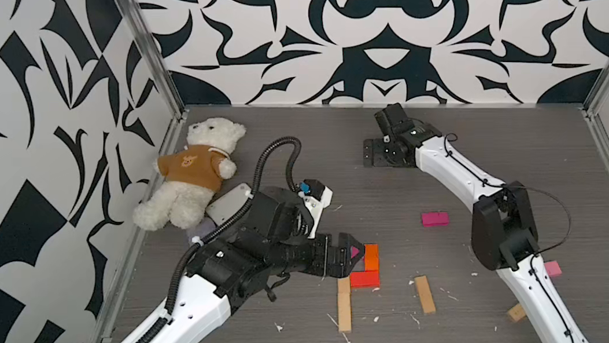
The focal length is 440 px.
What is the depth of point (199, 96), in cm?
123.4
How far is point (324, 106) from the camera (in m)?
1.268
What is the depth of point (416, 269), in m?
0.934
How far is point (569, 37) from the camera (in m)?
1.111
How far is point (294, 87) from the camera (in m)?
1.231
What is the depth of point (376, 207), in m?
1.028
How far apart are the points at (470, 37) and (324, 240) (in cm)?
69.5
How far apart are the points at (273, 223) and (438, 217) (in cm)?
51.4
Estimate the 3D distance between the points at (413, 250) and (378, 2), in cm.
57.2
